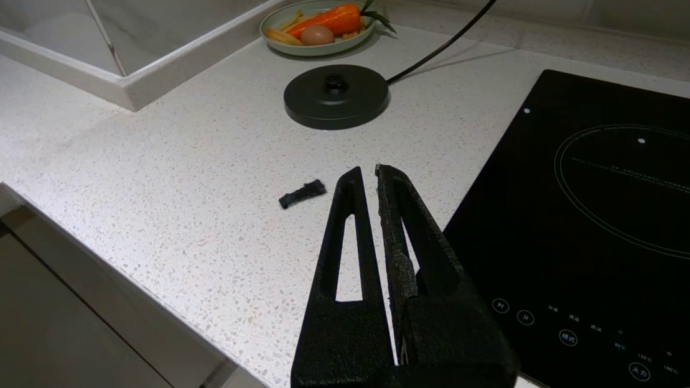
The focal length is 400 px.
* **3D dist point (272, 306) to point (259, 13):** 548 mm
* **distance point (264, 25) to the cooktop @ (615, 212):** 589 mm
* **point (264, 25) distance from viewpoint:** 687 mm
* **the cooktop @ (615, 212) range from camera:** 372 mm
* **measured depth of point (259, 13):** 690 mm
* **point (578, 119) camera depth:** 474 mm
